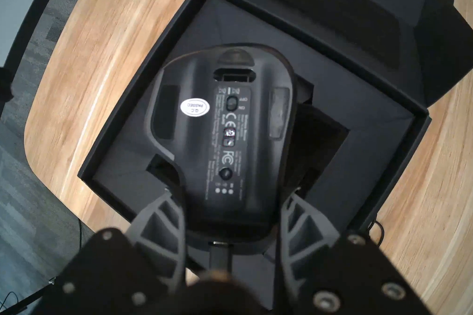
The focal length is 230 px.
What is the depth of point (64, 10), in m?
1.267
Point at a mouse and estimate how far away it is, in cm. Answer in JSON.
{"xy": [219, 131], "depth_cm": 11.1}
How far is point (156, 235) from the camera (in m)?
0.085
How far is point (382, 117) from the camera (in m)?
0.172
